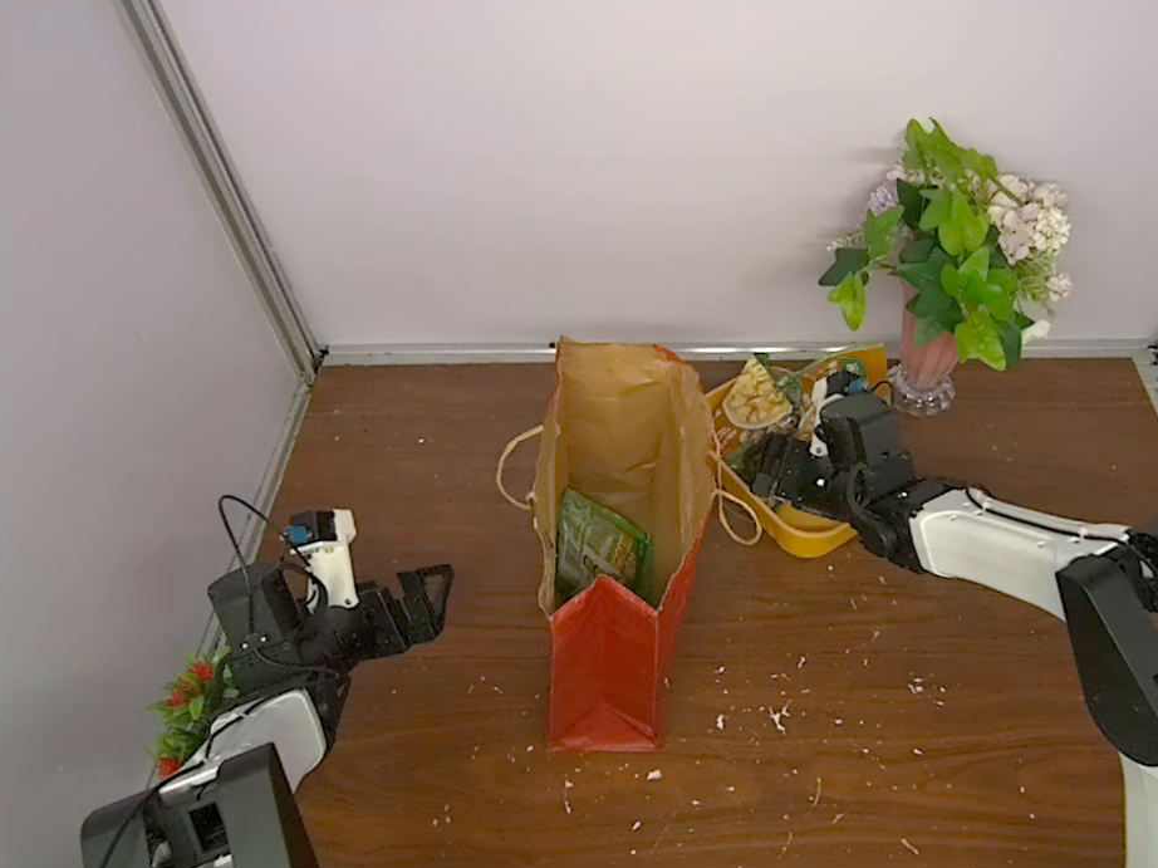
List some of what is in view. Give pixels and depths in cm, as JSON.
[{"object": "green plant in pink vase", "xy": [971, 245], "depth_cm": 90.3}]
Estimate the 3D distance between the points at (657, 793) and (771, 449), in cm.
34.9
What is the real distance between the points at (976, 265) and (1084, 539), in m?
0.346
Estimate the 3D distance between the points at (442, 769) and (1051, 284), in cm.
80.4
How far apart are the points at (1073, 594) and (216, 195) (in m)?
0.984
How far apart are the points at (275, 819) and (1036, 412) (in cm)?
100.4
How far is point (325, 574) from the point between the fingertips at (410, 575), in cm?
11.2
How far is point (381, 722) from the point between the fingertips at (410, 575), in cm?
15.6
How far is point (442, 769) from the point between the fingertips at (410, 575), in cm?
19.0
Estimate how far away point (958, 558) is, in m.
0.691
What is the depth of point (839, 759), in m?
0.887
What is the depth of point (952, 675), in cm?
94.2
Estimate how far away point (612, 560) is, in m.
0.993
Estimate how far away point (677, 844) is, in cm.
83.7
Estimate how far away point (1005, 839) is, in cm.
84.2
